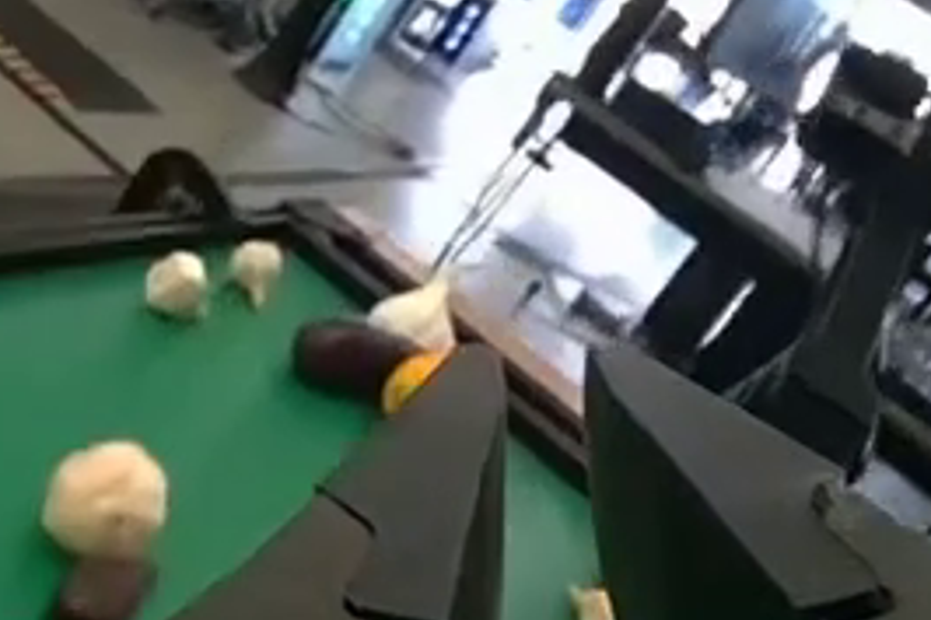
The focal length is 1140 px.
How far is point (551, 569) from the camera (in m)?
0.640
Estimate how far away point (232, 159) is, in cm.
373.6
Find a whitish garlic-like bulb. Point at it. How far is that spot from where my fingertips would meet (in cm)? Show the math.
Where the fingertips would meet: pixel (538, 412), depth ≈ 11.0 cm
Whitish garlic-like bulb: pixel (110, 481), depth ≈ 42.9 cm
Ahead = object depth - fingertip depth = 42.9 - 11.0 = 31.9 cm
Right of the fingertips ≈ -13.2 cm
Down from the fingertips ≈ 8.2 cm
Distance = √(ahead² + right² + down²) = √(31.9² + (-13.2)² + 8.2²) = 35.5 cm
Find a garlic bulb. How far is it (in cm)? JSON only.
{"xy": [257, 260], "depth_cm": 71.6}
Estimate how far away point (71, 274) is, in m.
0.622
